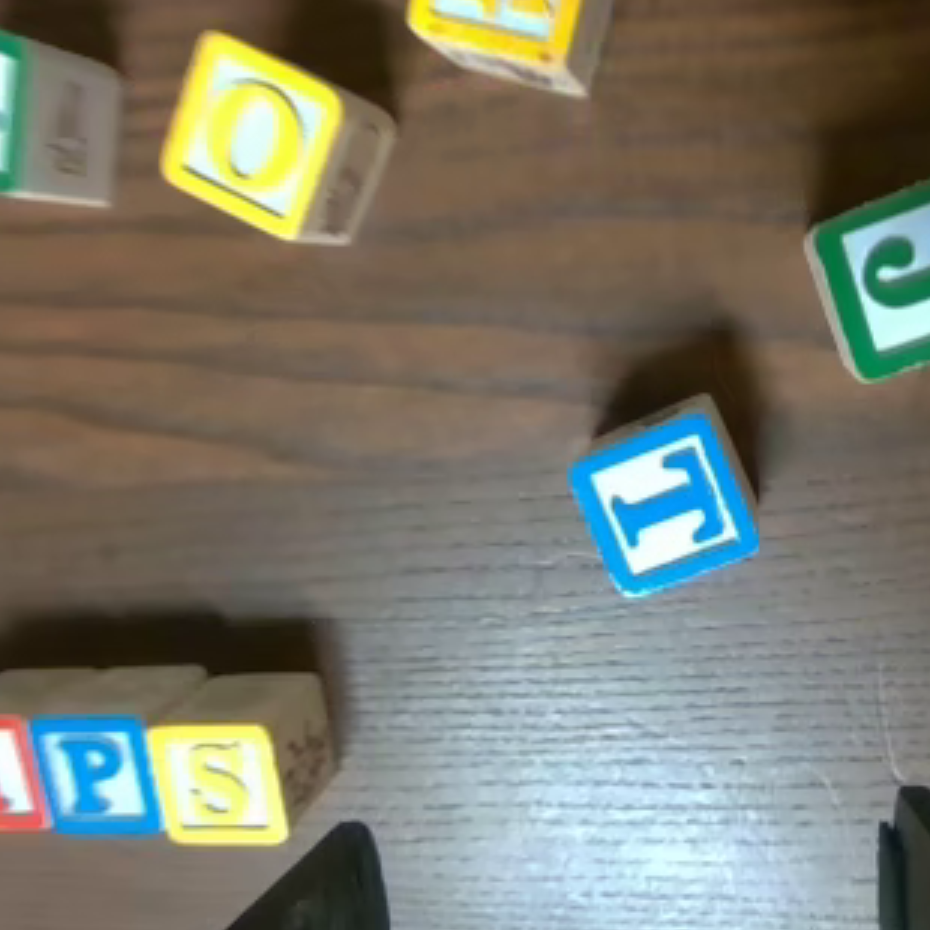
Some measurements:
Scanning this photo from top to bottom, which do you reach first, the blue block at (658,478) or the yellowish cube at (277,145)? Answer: the yellowish cube
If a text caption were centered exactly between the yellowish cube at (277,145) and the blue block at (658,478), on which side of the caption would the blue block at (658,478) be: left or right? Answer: right
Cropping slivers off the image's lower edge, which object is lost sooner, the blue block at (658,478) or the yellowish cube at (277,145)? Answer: the blue block
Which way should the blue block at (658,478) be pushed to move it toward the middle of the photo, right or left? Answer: left
